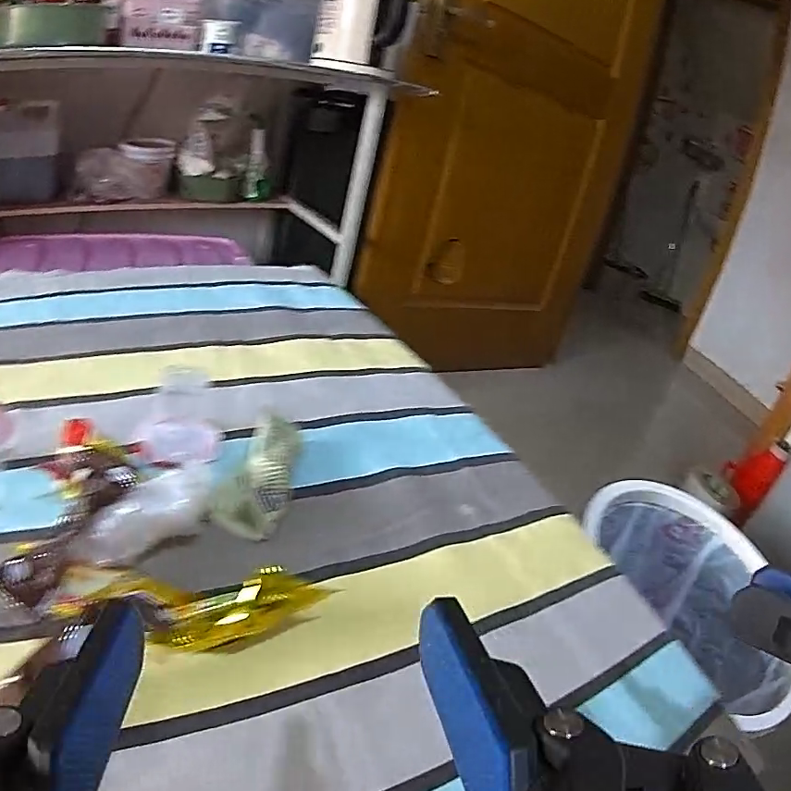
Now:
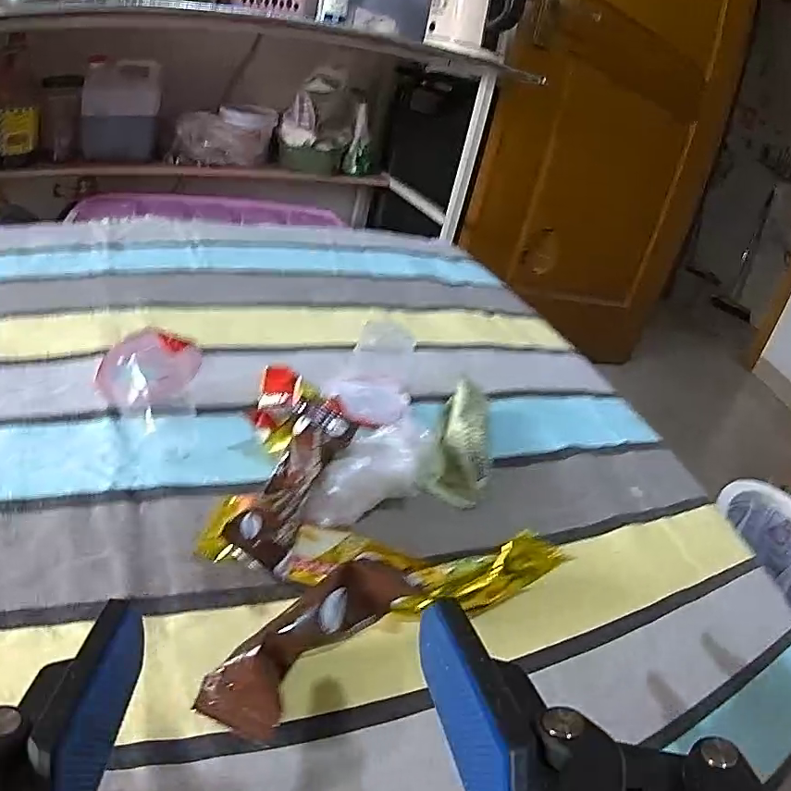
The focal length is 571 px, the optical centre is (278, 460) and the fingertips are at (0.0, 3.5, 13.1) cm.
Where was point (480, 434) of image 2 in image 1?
[280, 466]
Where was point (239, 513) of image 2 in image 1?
[9, 560]
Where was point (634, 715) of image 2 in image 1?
[416, 742]
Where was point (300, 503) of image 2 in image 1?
[63, 549]
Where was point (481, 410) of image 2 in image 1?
[288, 441]
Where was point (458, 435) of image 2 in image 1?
[255, 469]
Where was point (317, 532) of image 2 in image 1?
[91, 572]
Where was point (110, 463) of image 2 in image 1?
out of view
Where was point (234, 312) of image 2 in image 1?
[70, 362]
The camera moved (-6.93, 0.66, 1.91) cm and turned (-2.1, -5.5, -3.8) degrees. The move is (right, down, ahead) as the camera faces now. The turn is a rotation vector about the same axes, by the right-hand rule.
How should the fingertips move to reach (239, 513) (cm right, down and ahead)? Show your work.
Same point in image 1: (9, 560)
Lens distortion: too large to triangulate
Estimated depth ≈ 17.8 cm
Right of the camera = (x − centre x) × depth / focal length = (239 − 278) × 17.8 / 571 = -1.2 cm
Down from the camera = (y − centre y) × depth / focal length = (513 − 460) × 17.8 / 571 = 1.7 cm
From the fingertips = (right, down, depth) − fingertips = (-1.2, 1.7, 17.8) − (0.0, 3.5, 13.1) = (-1.2, -1.8, 4.7) cm
Would the fingertips close on that exact spot? no
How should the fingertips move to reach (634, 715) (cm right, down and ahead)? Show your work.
Same point in image 1: (416, 742)
Lens distortion: too large to triangulate
Estimated depth ≈ 16.9 cm
Right of the camera ≈ 13.5 cm
Down from the camera ≈ 9.7 cm
From the fingertips = (right, down, depth) − fingertips = (13.5, 9.7, 16.9) − (0.0, 3.5, 13.1) = (13.5, 6.2, 3.8) cm
Would the fingertips close on that exact spot? no
